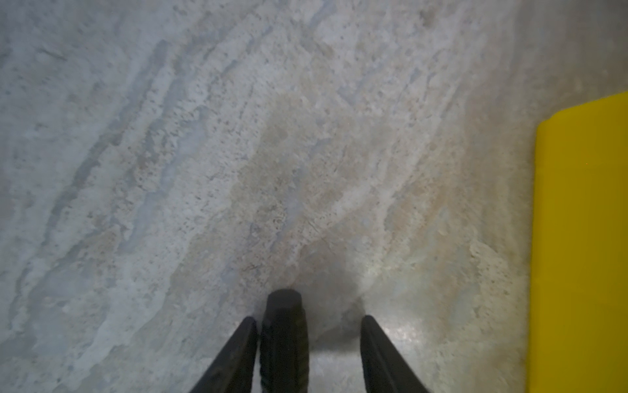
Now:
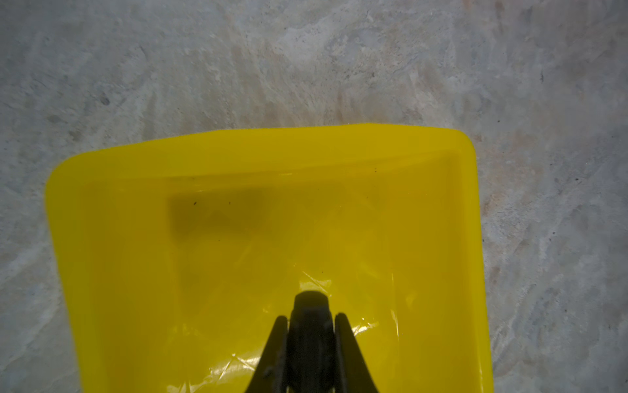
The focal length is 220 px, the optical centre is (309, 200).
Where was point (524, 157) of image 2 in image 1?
out of view
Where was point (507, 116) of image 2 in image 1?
out of view
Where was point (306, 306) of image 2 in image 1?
moved
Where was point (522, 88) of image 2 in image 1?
out of view
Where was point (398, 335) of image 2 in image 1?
out of view
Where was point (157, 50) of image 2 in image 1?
out of view
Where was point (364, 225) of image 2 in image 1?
out of view
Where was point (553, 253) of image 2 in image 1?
out of view
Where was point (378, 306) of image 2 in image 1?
out of view
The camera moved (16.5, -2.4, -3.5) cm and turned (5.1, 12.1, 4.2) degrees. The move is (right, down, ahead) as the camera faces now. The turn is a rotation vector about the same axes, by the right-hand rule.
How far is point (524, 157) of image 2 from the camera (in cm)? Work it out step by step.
Same point in image 1: out of view, so can't triangulate
Depth by eye ≈ 22.2 cm
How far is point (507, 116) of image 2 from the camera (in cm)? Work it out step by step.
Same point in image 1: out of view, so can't triangulate
Depth by eye ≈ 21.6 cm
